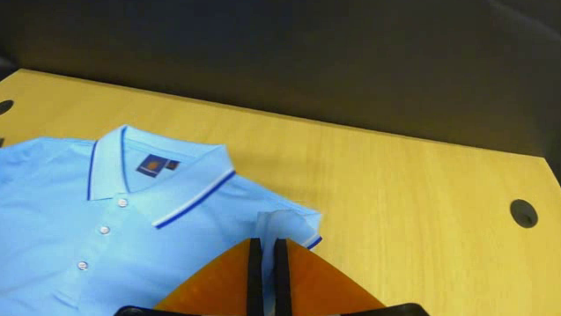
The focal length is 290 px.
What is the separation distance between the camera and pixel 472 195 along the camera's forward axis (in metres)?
0.288

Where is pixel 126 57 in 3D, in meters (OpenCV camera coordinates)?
(-0.202, -0.142, 0.307)

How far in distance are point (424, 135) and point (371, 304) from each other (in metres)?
0.325

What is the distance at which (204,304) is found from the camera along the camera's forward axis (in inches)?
3.13

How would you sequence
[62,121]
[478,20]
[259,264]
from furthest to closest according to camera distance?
1. [62,121]
2. [478,20]
3. [259,264]

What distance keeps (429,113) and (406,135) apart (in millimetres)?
56

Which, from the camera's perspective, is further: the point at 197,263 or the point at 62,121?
the point at 62,121

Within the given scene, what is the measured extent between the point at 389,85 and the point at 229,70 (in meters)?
0.182

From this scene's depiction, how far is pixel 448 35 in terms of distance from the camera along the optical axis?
0.674 feet

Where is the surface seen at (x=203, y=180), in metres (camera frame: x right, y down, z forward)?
(-0.078, 0.027, 0.283)

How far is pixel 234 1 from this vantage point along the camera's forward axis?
21.4cm

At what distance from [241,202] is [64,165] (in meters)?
0.221

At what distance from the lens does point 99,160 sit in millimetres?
279

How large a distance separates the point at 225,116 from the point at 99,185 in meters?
0.190

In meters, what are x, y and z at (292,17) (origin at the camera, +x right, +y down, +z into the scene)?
(0.013, -0.142, 0.224)

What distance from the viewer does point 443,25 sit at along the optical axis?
19.7cm

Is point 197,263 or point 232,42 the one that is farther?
point 232,42

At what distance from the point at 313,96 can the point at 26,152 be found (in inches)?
15.40

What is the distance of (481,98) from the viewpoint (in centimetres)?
26.2

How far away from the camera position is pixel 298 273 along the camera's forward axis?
0.105m

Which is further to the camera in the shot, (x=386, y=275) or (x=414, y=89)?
(x=414, y=89)

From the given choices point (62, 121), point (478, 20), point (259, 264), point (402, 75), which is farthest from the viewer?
point (62, 121)

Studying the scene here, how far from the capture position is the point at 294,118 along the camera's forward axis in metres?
0.371
